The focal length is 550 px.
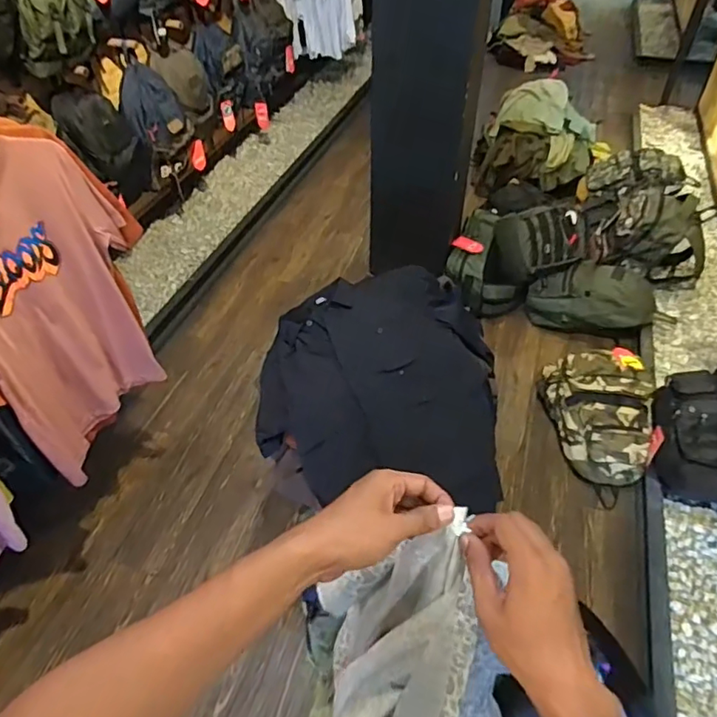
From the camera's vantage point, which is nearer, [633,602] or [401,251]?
[633,602]

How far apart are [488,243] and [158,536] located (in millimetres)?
1592

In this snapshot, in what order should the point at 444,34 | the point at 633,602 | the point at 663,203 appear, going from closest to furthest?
1. the point at 633,602
2. the point at 444,34
3. the point at 663,203

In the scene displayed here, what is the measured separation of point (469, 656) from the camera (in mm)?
527

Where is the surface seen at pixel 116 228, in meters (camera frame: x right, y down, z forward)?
(-0.552, -0.297, 1.244)

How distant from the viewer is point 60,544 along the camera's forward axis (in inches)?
64.02

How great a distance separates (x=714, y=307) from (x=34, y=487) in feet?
8.407

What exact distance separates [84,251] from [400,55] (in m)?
1.223

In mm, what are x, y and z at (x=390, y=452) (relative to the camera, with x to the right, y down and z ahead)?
(72, 208, 1215)

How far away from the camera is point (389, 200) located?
209.2 centimetres

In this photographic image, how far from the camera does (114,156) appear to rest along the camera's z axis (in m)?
1.918

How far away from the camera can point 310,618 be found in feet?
4.712

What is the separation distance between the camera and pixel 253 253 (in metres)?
2.433

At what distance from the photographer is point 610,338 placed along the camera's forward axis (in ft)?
7.056

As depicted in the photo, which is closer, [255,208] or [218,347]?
[218,347]

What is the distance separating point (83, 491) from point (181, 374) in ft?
1.693

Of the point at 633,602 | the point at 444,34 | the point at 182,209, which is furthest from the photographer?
the point at 182,209

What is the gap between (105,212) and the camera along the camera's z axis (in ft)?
3.969

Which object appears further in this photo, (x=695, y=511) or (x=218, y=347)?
(x=218, y=347)

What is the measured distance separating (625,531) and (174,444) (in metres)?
1.446

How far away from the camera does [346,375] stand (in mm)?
1213

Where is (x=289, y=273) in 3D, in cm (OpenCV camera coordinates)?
(-30.2, -36.9, 238.4)

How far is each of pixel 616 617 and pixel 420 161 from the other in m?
1.561
